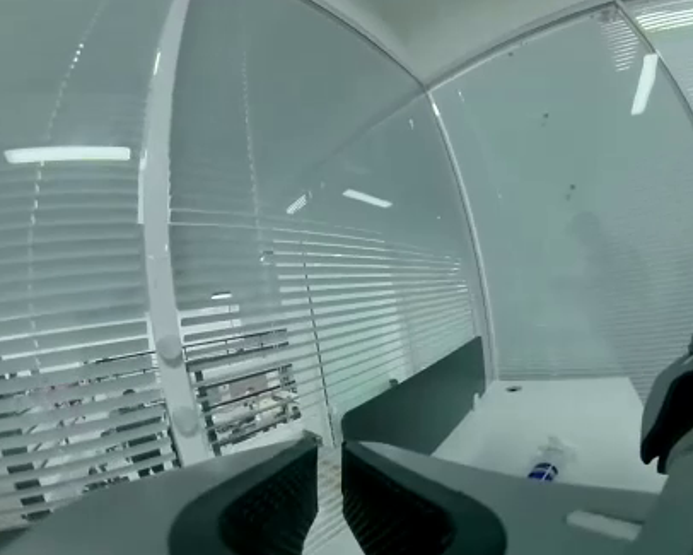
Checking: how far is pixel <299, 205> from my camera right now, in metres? 0.50
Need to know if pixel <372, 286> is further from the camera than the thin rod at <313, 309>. yes
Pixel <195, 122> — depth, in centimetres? 38
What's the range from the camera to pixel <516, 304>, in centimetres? 106
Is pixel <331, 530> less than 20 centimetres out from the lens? no
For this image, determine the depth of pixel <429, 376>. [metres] 0.61
